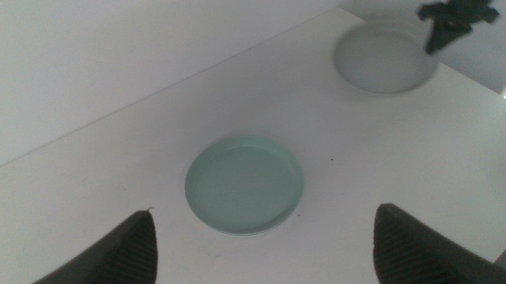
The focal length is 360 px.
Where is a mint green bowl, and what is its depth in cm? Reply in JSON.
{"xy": [245, 182], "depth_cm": 57.2}
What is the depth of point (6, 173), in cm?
60.8
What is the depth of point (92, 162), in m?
0.616
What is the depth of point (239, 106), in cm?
68.9
